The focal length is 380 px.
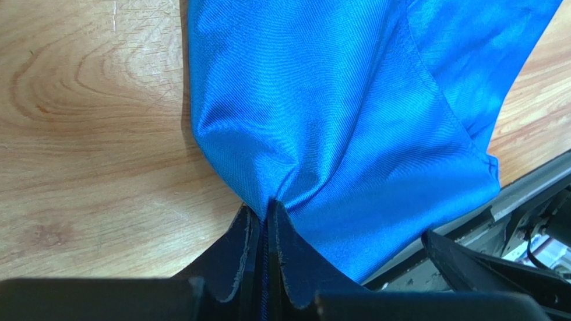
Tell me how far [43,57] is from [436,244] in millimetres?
172

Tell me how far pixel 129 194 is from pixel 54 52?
5.3 centimetres

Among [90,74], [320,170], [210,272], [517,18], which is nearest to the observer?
[210,272]

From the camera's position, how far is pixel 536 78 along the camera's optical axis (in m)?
0.288

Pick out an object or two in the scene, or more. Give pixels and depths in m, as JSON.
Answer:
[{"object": "napkin", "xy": [324, 79], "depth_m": 0.146}]

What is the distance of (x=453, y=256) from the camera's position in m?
0.178

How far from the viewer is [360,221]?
0.189m

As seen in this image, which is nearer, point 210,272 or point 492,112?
point 210,272

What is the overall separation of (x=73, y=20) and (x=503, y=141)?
31.5 centimetres

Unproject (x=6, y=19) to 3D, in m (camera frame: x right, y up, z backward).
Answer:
(-0.066, 0.034, -0.086)

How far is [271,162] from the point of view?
0.142 meters

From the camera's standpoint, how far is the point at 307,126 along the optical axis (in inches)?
5.91

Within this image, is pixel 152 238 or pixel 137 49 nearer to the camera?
pixel 137 49

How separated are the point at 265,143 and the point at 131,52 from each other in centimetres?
5.6

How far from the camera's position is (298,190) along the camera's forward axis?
0.158 meters

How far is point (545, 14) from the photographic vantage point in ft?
0.773

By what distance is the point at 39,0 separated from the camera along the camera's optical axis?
0.288 feet

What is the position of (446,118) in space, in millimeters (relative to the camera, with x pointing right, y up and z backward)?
(89, 23, -214)
